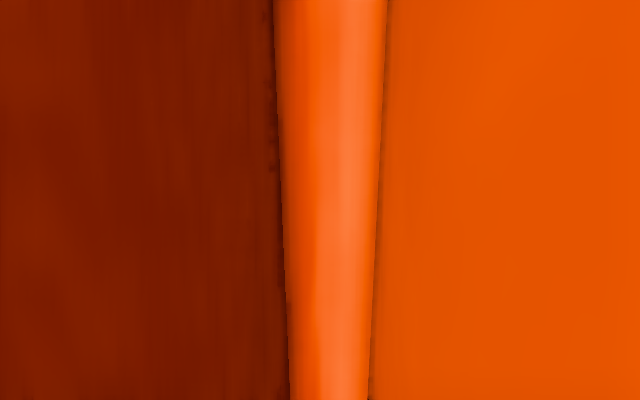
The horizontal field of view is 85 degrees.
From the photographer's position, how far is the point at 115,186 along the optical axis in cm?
10.5

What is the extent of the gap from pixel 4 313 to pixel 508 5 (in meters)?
0.153

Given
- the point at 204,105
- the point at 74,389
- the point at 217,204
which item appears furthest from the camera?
the point at 217,204

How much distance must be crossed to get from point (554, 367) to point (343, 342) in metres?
0.454

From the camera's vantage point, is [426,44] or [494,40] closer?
[494,40]

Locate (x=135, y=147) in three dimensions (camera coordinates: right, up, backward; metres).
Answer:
(-0.061, 0.017, -0.116)

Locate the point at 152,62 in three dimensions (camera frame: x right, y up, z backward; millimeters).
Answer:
(-61, 50, -126)

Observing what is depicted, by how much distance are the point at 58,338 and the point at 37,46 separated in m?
0.068

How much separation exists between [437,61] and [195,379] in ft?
0.661

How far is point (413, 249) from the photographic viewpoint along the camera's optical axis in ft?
0.774

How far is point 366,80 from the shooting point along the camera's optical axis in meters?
0.388

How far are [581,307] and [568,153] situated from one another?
3.4 centimetres

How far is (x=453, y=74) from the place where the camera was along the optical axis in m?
0.159

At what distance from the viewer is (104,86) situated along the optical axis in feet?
0.328

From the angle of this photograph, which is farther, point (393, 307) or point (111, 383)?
point (393, 307)

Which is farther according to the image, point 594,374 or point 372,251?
point 372,251

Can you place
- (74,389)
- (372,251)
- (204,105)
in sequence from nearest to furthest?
(74,389), (204,105), (372,251)

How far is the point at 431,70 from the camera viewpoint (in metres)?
0.195

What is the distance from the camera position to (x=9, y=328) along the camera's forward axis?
7.1 centimetres

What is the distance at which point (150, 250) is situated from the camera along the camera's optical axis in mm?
126

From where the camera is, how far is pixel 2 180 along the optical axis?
0.228 ft

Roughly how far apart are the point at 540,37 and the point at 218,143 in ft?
0.519

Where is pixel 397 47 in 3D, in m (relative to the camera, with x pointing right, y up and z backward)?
(0.067, 0.132, -0.302)
